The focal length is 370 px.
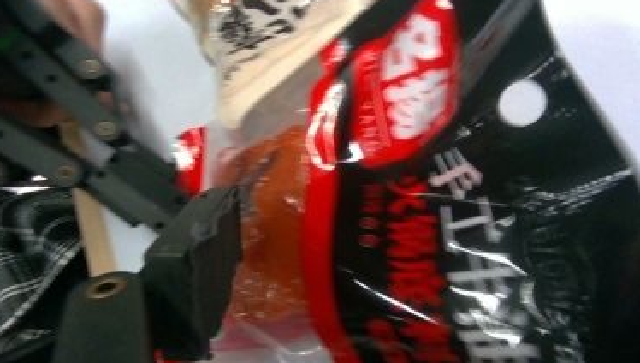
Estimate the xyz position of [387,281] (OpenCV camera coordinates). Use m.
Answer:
(0.015, 0.022, 0.080)

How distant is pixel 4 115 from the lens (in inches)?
5.32

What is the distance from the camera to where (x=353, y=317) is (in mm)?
82

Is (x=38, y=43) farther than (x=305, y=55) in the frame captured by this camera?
Yes

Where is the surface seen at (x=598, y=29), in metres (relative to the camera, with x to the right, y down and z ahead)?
(0.094, -0.051, 0.125)

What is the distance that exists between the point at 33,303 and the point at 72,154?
17.4cm

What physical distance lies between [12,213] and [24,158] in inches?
7.99

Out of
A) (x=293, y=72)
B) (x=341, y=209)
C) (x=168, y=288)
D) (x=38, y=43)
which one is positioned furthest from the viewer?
(x=38, y=43)

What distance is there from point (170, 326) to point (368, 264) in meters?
0.042

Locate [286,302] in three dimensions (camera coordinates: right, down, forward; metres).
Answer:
(-0.008, 0.029, 0.090)

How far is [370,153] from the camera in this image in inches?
3.56

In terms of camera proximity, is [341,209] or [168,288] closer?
[168,288]

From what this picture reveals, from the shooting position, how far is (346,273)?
83 mm

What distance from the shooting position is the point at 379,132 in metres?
0.091

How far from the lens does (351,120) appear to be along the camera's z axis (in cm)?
9.3

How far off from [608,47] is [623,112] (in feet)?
0.080

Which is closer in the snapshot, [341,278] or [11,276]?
[341,278]

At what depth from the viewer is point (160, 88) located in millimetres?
198

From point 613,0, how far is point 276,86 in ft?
0.390

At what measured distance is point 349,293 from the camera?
0.082 metres

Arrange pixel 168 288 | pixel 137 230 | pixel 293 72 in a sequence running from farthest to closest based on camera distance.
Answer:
pixel 137 230, pixel 293 72, pixel 168 288

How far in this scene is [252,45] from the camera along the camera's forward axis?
13.2cm
